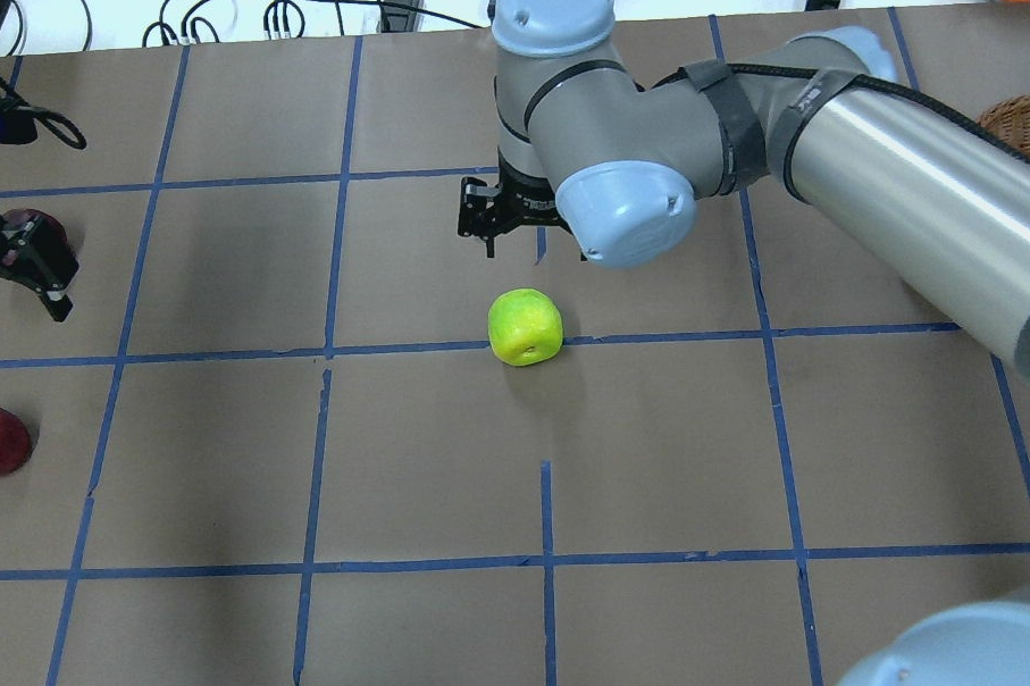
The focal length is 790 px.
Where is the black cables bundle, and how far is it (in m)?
(282, 3), 1.189 m
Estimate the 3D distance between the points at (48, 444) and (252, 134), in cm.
45.2
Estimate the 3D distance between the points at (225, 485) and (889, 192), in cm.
69.9
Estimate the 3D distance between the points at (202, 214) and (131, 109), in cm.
21.2
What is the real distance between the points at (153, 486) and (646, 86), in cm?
75.9
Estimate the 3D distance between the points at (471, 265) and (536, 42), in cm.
46.0
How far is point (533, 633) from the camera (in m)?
0.760
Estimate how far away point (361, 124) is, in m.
1.026
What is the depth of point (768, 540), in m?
0.779
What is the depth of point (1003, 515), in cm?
77.9
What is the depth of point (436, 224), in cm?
95.3
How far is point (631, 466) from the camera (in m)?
0.823
